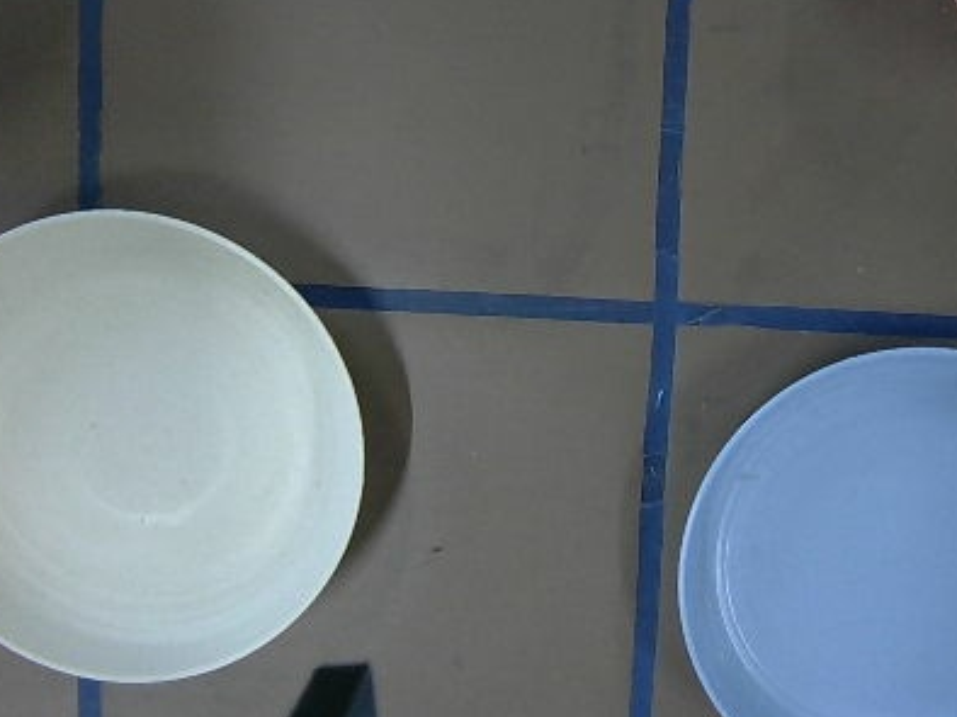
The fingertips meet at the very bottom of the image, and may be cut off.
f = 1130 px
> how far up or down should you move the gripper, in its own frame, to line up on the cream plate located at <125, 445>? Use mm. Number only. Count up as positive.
-46
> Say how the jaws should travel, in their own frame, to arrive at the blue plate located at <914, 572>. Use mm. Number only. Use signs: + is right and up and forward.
109, -103, 322
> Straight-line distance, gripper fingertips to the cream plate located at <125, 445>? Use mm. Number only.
394
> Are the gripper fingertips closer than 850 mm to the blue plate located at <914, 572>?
Yes.
